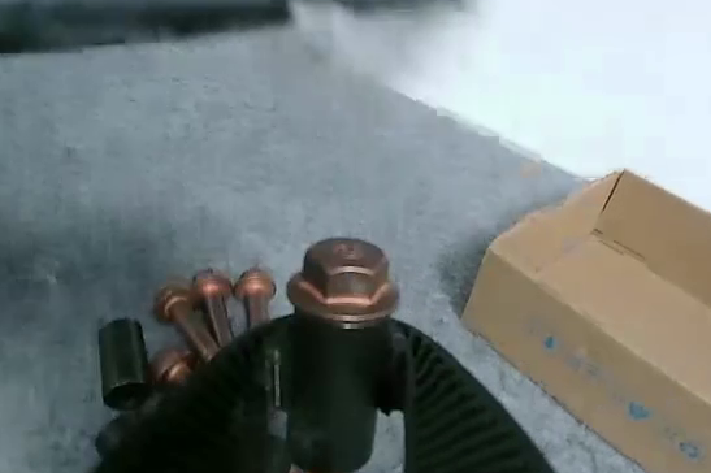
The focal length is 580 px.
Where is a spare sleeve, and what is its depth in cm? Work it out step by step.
Position in the image: (124, 363)
Edge pixels: (121, 318), (128, 409)
Size in the image = √((128 - 121)² + (409 - 318)²) = 91 px
Physical size ≈ 3.9 cm
Depth = focal length · physical size / size in the image = 580 · 3.9 / 91 = 24.9 cm
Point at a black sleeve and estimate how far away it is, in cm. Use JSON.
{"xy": [330, 407], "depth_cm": 10.6}
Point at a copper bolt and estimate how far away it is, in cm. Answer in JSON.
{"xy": [347, 278], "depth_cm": 9.8}
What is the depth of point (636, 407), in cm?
24.5
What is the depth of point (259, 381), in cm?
9.7
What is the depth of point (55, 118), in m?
0.387
